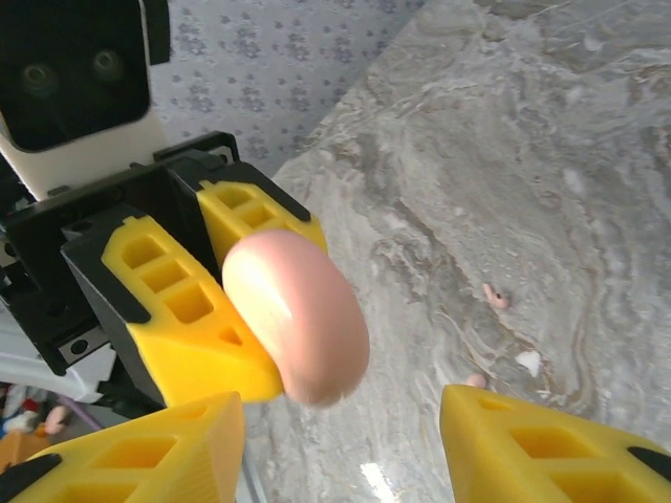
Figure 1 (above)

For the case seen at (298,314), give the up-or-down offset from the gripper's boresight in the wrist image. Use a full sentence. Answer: The vertical component of the case seen at (298,314)'s offset from the gripper axis, in the wrist image, is 2.5 cm up.
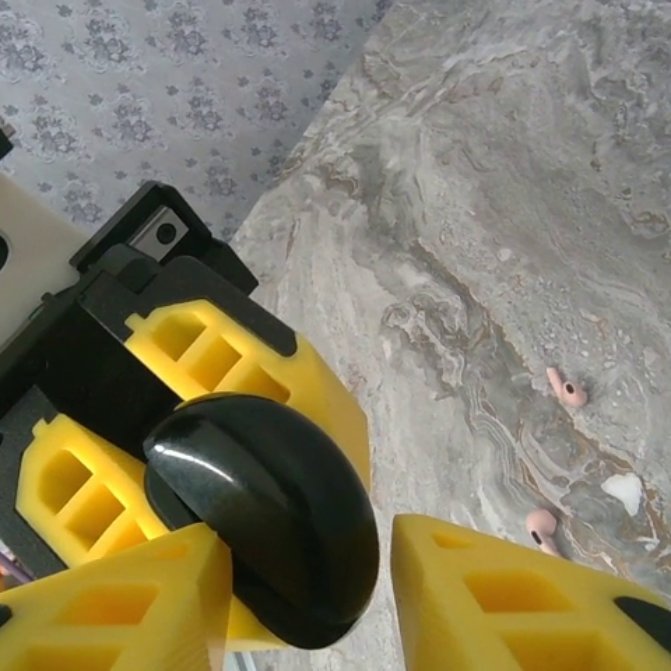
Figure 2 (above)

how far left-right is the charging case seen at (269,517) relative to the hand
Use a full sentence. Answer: The lateral offset of the charging case seen at (269,517) from the gripper fingertips is 0.6 cm to the left.
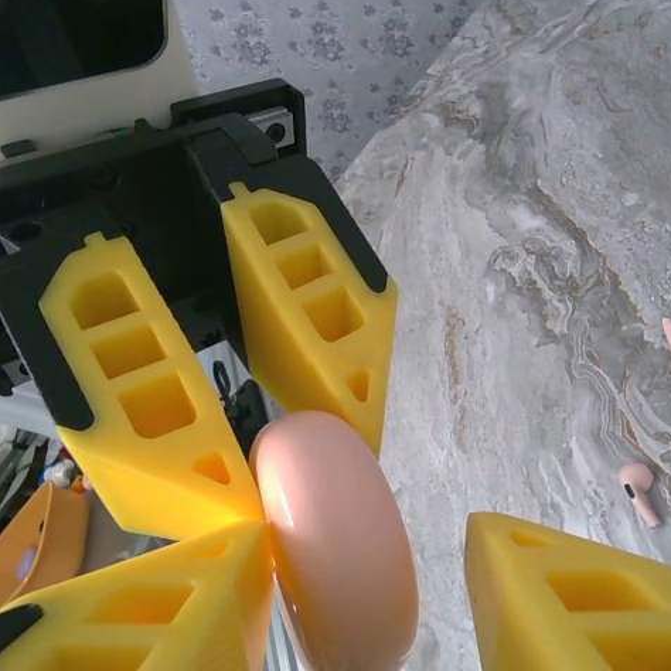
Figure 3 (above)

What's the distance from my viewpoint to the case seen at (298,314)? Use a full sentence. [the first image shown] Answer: The distance between the camera and the case seen at (298,314) comes out to 8.3 cm.
